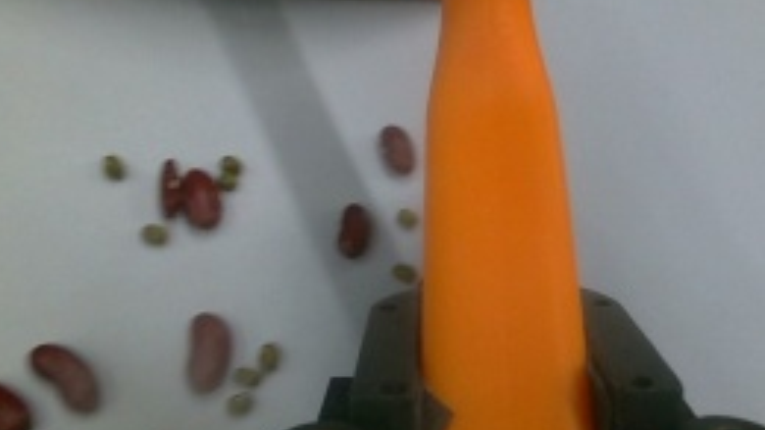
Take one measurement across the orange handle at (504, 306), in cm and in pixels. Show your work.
Actual size: about 2.0 cm
Endpoints: (425, 309), (577, 304)
Apparent size = sqrt((577 - 425)^2 + (309 - 304)^2) = 152 px
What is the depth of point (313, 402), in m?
0.140
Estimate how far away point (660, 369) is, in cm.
8.0
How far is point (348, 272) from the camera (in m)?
0.155
